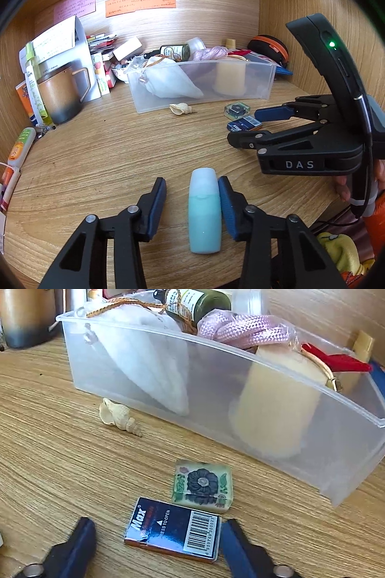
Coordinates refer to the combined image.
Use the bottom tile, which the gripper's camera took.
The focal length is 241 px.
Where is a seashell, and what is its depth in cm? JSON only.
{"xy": [118, 419], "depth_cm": 17.1}
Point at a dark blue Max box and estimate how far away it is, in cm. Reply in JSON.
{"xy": [172, 534], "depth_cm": 12.0}
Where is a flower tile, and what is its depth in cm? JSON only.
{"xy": [202, 484], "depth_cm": 13.5}
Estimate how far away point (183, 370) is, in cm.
14.6
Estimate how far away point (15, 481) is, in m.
0.143
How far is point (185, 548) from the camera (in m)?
0.115
